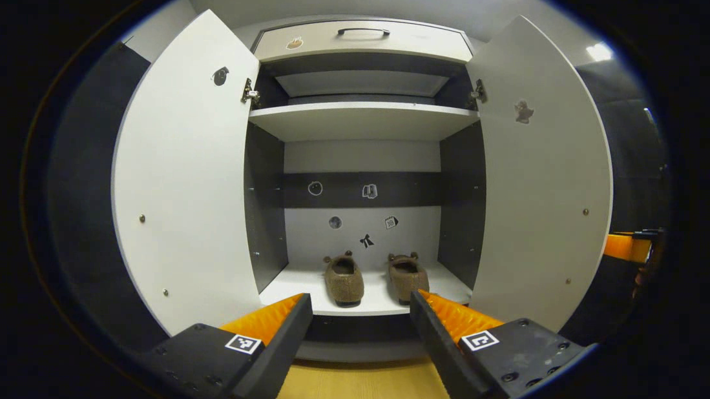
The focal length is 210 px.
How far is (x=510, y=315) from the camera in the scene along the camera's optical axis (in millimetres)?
219

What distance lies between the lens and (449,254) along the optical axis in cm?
53.8

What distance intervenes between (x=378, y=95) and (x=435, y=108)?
1.026ft

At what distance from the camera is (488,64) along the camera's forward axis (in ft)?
0.845

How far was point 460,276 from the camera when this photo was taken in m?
0.454

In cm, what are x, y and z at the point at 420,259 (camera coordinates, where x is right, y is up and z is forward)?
(21.8, -23.0, 64.1)

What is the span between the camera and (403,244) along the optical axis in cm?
63.9

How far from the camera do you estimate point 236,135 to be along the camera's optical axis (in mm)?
314

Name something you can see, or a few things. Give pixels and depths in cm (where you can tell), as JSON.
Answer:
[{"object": "bottom shelf", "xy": [288, 281], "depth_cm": 48.7}, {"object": "shoe cabinet", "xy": [362, 115], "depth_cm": 41.2}, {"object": "wooden floor", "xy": [365, 396]}]

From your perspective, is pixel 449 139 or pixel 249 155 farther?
pixel 449 139

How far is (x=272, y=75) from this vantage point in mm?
423

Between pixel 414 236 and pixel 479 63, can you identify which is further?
pixel 414 236

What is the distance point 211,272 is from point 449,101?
695 mm

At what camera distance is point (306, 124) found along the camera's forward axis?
0.456 meters

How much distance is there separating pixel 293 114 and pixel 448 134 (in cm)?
41.4

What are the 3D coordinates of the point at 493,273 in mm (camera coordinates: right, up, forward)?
(259, -158, 300)

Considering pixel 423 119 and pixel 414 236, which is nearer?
pixel 423 119

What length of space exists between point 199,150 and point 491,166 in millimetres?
492
